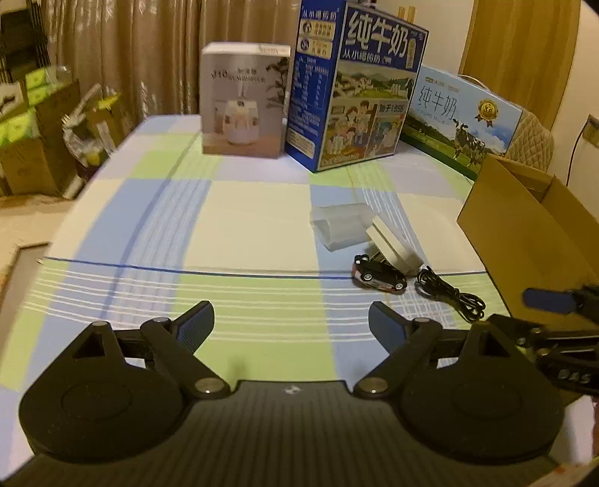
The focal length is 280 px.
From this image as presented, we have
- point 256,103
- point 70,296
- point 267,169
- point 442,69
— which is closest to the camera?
point 70,296

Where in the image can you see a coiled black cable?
(449,294)

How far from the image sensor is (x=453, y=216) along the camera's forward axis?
1.324 feet

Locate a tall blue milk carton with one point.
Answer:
[359, 86]

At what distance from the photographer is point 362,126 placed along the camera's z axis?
42.8cm

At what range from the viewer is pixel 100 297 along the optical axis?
0.751 ft

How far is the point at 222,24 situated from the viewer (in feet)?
3.400

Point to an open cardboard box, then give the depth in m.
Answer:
(524, 232), 0.248 m

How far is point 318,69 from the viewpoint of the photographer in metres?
0.341

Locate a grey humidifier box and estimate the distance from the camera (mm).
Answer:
(242, 103), 386 mm

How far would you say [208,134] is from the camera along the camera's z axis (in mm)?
421

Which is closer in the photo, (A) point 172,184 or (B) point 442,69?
(A) point 172,184

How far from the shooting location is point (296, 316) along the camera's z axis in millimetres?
250

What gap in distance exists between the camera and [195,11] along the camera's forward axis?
0.922 m

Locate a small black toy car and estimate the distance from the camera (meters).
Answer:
[378,277], 0.272 meters

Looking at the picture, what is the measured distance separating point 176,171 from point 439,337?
0.416 meters

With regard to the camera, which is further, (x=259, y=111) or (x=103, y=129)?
(x=103, y=129)

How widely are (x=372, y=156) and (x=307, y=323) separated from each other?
0.367m

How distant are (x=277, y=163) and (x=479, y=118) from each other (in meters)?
0.430

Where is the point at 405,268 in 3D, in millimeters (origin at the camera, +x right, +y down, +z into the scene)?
(118, 32, 273)

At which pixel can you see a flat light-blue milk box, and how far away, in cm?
(460, 120), 47.9 cm

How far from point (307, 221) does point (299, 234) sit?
0.027 meters

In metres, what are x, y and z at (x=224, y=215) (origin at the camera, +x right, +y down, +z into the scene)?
(-0.084, -0.027, 0.340)
